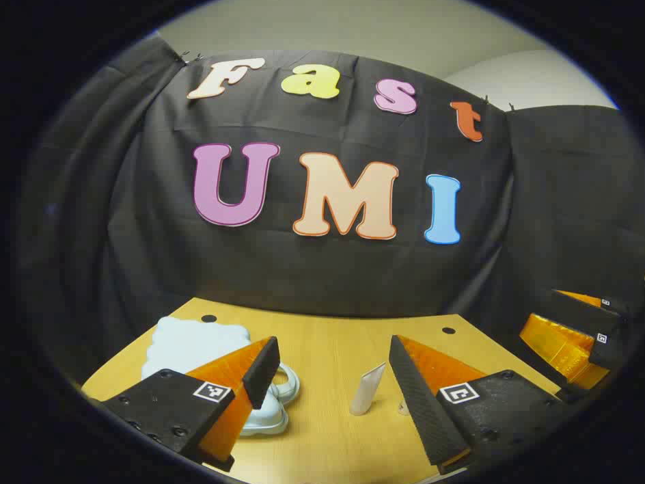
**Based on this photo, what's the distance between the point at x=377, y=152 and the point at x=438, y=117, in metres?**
0.370

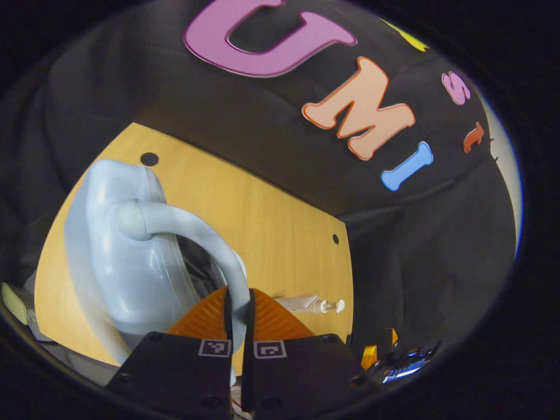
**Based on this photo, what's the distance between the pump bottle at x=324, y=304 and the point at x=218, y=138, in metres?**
0.612

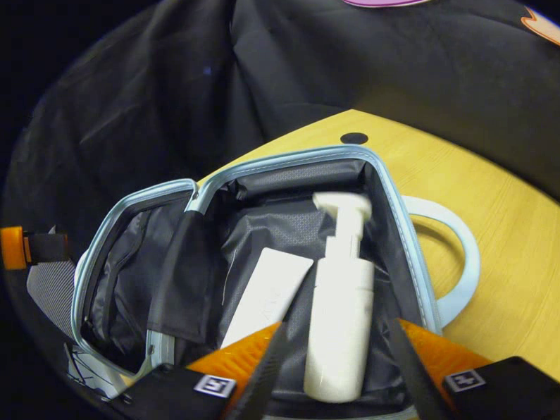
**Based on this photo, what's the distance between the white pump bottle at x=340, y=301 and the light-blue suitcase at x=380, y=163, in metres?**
0.163

